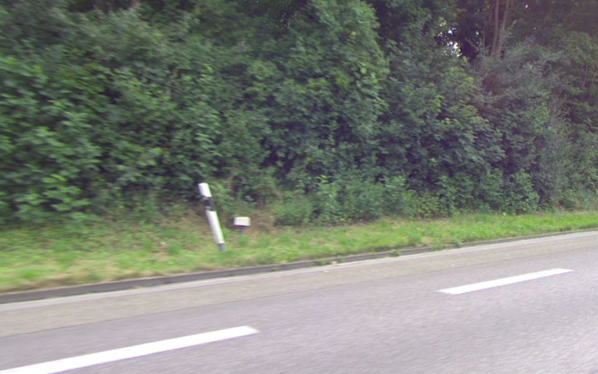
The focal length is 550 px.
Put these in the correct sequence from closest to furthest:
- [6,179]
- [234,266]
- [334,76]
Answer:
1. [234,266]
2. [6,179]
3. [334,76]

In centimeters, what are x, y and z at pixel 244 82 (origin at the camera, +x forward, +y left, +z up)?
(1390, 132, 249)

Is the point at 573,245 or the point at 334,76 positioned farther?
the point at 334,76

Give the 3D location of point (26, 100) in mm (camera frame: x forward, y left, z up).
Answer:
(9969, 4587, 1414)

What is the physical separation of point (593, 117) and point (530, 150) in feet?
31.2

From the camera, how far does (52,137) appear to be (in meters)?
10.2

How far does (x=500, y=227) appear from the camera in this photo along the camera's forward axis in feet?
44.4

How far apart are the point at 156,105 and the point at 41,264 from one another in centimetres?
388

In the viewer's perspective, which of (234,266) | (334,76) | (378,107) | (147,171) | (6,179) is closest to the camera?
(234,266)

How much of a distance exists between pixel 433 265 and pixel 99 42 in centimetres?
785

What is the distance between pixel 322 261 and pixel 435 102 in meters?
7.12

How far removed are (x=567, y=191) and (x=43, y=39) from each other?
17299mm

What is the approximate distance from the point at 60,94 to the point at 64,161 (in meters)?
1.18

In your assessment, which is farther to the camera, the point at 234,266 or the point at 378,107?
the point at 378,107

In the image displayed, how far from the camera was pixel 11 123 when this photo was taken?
10022 mm

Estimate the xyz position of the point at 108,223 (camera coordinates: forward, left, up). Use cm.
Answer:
(1073, 349, -65)

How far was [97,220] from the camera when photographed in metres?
10.5

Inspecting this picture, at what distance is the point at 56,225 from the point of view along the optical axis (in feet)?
33.5

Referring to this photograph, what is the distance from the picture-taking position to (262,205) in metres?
12.7

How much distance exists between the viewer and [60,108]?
1045 cm

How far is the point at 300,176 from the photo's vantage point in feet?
42.8

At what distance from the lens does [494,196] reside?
1659 cm
